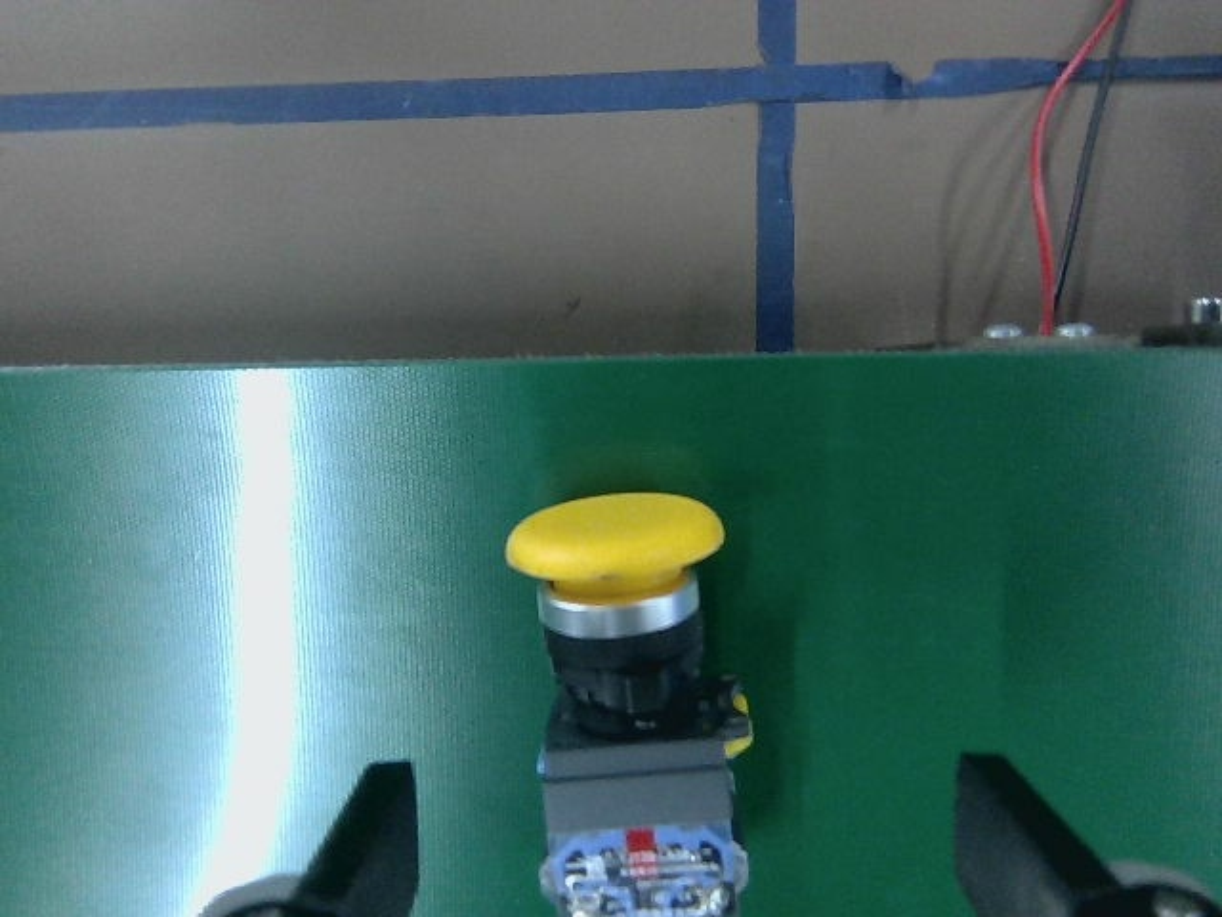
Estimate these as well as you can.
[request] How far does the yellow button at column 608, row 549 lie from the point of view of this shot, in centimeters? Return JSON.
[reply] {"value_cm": 16.0}
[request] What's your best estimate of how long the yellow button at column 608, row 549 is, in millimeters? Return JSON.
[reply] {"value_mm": 40}
